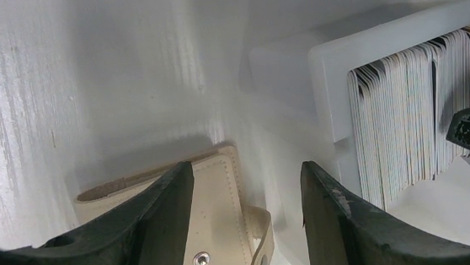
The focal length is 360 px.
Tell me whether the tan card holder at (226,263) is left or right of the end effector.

The answer is left.

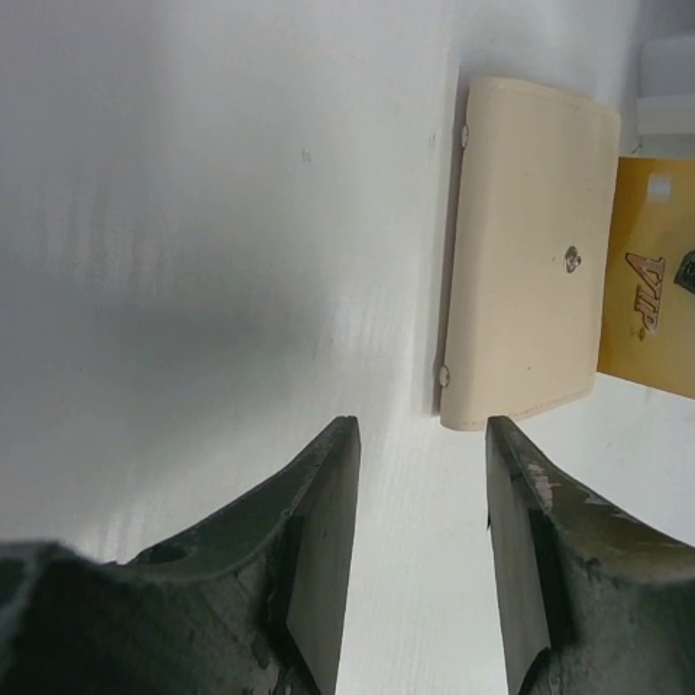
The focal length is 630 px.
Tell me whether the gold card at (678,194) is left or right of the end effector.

The answer is right.

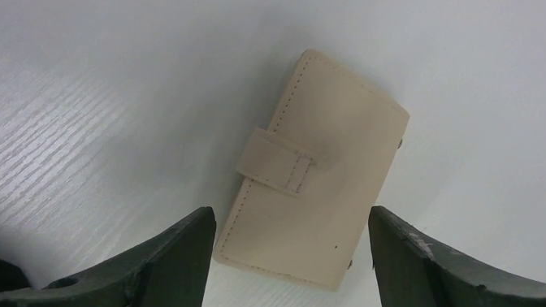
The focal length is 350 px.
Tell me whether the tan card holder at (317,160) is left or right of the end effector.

The answer is right.

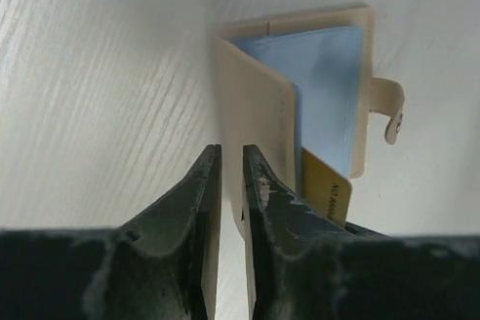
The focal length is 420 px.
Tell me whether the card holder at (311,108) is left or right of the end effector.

The answer is right.

